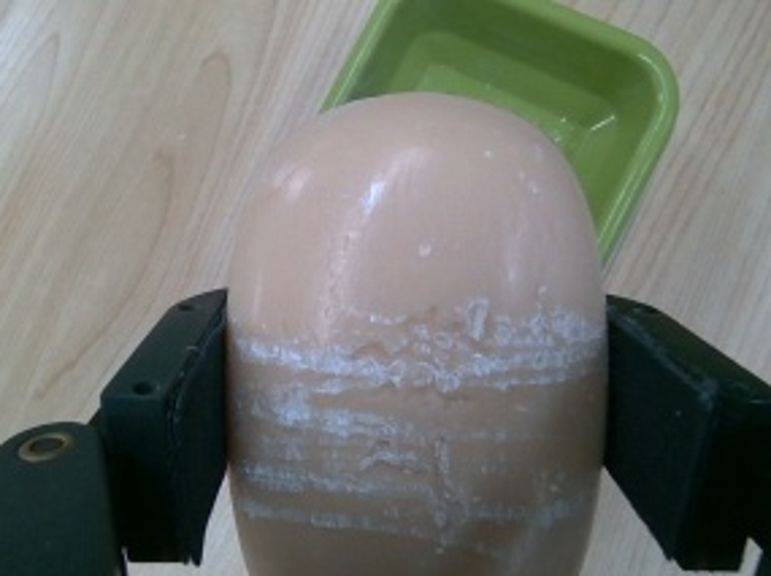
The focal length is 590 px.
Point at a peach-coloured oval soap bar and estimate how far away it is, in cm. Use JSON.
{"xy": [417, 352], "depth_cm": 7.0}
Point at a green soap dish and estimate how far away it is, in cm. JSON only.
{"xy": [523, 55], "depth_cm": 18.2}
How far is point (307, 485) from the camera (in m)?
0.074
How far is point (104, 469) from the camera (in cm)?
6.4
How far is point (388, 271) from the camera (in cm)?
7.1
